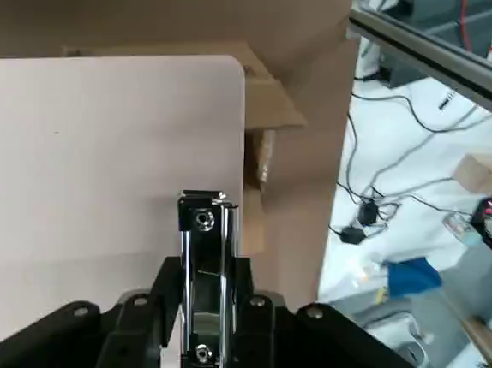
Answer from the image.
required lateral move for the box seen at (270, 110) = right
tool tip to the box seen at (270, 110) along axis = 30.3 cm
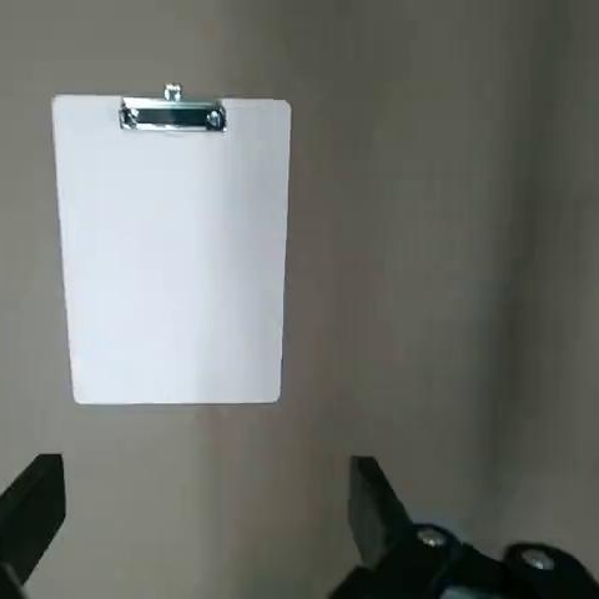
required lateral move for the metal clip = left
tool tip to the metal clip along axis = 32.2 cm
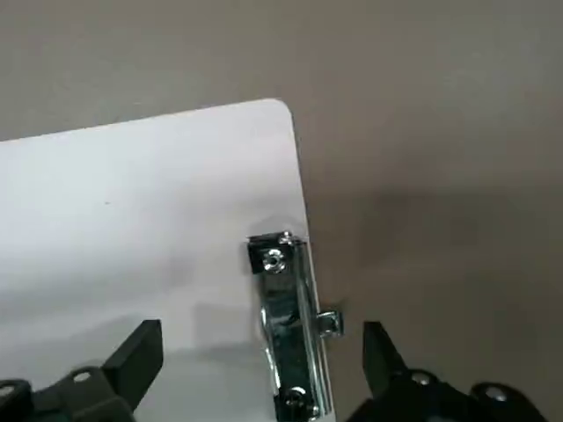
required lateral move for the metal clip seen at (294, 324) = right
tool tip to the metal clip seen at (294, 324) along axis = 0.9 cm
